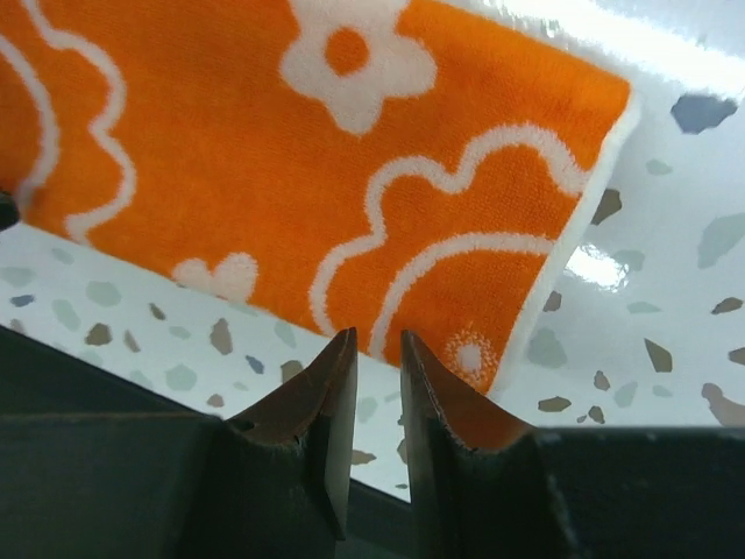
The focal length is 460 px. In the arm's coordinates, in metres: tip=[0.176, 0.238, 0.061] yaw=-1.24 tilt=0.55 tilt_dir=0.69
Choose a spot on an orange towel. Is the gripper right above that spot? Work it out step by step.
Orange towel: at (381, 168)
Where the gripper would land: (391, 312)
Error right in the picture ~ -0.005 m
Error up in the picture ~ 0.053 m
Picture right, in the arm's axes = (cos(yaw), sin(yaw)) = (cos(-1.24), sin(-1.24)) = (0.325, -0.946)
Picture up, in the arm's axes = (-sin(yaw), cos(yaw)) = (0.946, 0.325)
Move = error right * picture right + error up * picture up = -0.005 * (0.325, -0.946) + 0.053 * (0.946, 0.325) = (0.049, 0.022) m
Target = tip + move = (0.176, 0.238) + (0.049, 0.022) = (0.225, 0.260) m
Length of the move = sqrt(0.049**2 + 0.022**2) = 0.054 m
Lined up (within 0.02 m)? 0.054 >= 0.02, so no
